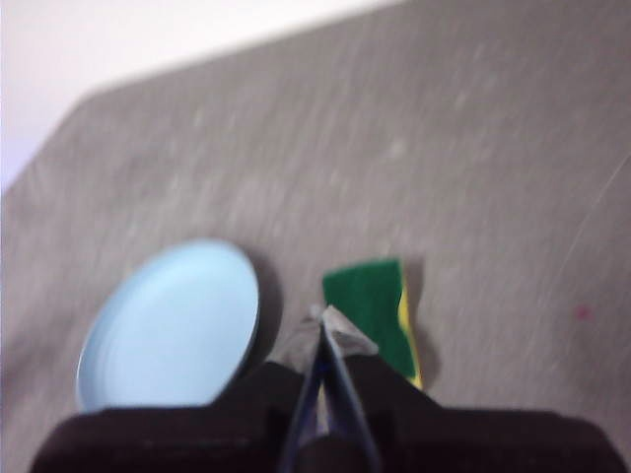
1. Left or right of the claw is the sponge at pixel 367,291?
a) right b) left
a
2. find the forward offset of the sponge at pixel 367,291 from the fingertips along the gripper's axis
a) 9cm b) 39cm c) 19cm d) 81cm
c
